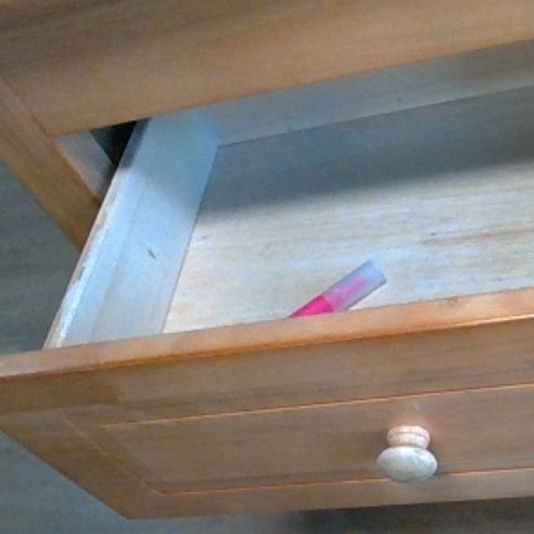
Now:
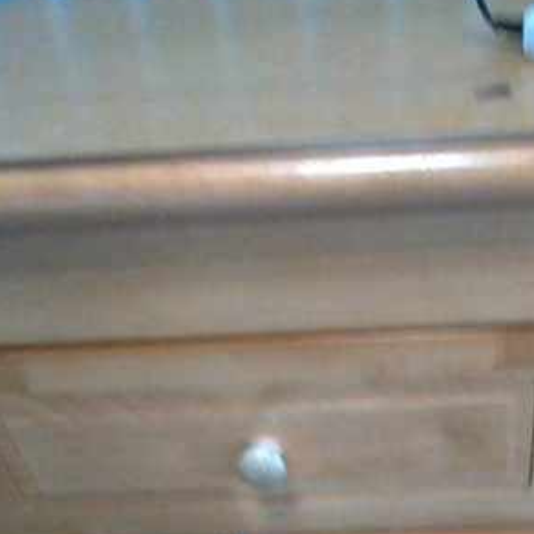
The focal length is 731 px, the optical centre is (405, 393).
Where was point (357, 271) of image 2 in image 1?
out of view
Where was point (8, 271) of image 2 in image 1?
[161, 31]
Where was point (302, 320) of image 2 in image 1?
[450, 41]
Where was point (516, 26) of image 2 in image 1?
out of view
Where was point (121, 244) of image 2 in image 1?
out of view
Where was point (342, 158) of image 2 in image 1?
out of view
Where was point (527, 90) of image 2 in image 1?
out of view
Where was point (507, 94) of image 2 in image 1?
out of view
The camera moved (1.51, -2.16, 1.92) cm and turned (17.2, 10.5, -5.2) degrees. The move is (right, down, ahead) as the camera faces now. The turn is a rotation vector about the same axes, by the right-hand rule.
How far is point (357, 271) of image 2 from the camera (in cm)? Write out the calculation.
Same point in image 1: out of view, so can't triangulate
Depth ≈ 32.4 cm
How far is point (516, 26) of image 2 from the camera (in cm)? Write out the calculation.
Same point in image 1: out of view, so can't triangulate
Depth ≈ 39.9 cm
